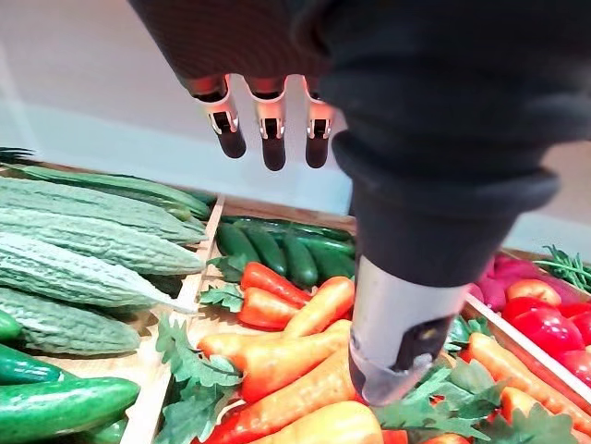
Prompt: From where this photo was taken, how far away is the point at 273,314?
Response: 356 millimeters

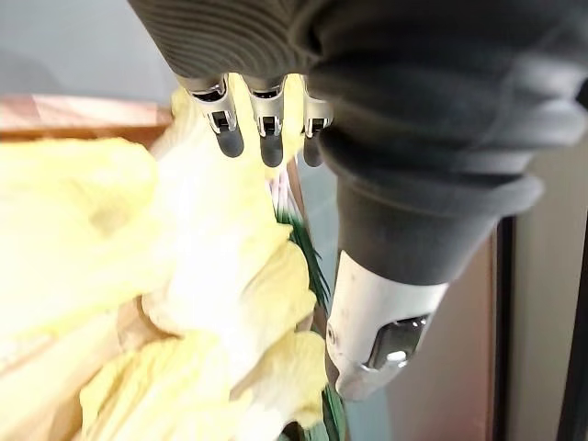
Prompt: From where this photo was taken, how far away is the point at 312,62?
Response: 62 millimeters

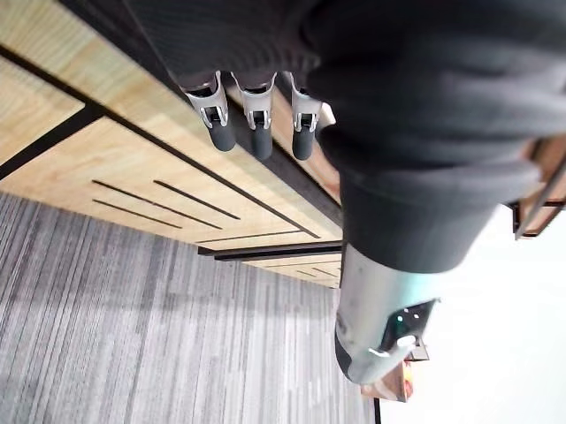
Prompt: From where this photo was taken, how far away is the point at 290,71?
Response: 78 millimeters

